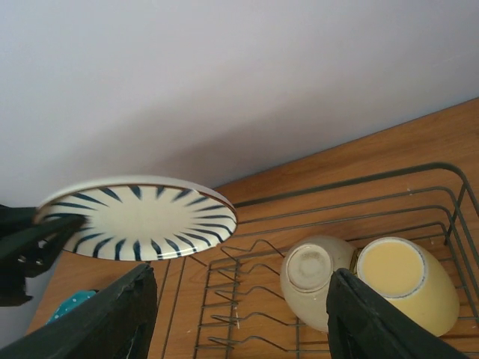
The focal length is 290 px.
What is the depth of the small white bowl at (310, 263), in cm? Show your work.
Actual size ≈ 10.1 cm
Opposite edges: (298, 317), (326, 236)
Apparent size = √((326 - 298)² + (317 - 236)²) = 86 px
Depth = focal length × actual size / apparent size = 290 × 10.1 / 86 = 34.1 cm
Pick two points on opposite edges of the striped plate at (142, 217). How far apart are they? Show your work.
Actual size ≈ 19.7 cm
Opposite edges: (34, 218), (236, 218)
Apparent size = 236 - 34 = 202 px
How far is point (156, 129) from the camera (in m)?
0.529
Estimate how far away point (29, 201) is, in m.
0.746
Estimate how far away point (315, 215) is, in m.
0.471
